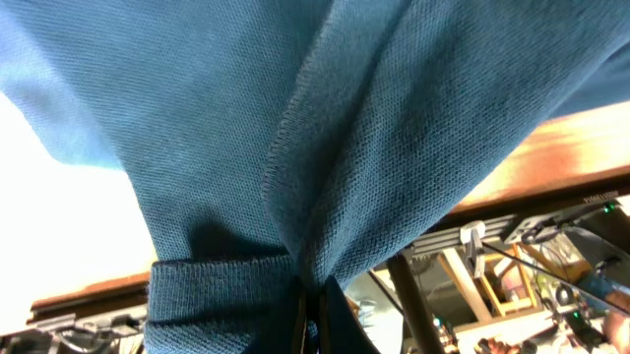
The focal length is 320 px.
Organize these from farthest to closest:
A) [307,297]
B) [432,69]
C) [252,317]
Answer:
[432,69]
[252,317]
[307,297]

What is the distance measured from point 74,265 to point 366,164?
11.93 inches

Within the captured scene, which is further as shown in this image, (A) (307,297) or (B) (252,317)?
(B) (252,317)

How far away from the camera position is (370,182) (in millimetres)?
122

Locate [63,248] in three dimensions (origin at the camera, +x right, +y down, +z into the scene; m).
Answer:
(-0.211, 0.059, 0.265)

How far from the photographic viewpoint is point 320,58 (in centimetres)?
12.5

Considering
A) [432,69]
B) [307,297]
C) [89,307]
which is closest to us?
[307,297]

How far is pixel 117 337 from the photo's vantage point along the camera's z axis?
1.159 feet

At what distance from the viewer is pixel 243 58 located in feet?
0.465

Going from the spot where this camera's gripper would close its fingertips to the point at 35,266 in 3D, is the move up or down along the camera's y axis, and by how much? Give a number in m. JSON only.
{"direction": "down", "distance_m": 0.045}

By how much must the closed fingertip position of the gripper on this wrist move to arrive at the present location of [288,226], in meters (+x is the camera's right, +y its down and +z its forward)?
(-0.009, -0.016, 0.021)

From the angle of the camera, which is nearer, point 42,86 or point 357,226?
point 357,226

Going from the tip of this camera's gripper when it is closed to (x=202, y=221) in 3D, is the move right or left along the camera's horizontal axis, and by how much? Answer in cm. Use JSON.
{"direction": "left", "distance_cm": 4.8}

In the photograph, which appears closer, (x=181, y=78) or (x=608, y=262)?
(x=181, y=78)

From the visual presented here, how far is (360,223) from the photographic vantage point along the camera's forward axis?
119 millimetres

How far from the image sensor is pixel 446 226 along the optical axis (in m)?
0.364

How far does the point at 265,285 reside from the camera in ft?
0.384

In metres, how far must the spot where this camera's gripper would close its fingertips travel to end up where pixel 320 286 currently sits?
0.013

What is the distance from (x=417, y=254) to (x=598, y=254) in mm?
200

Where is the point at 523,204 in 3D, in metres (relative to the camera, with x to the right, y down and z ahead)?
(0.246, 0.031, 0.375)

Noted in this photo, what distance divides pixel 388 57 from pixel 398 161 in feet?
0.147

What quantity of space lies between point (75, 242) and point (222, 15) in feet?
0.782

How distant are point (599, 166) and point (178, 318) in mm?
451

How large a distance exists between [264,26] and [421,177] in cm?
9.2

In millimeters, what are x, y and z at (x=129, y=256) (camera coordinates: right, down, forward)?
(-174, 73, 296)

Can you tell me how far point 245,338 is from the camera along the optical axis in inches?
4.35

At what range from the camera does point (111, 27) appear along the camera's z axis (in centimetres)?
13.3
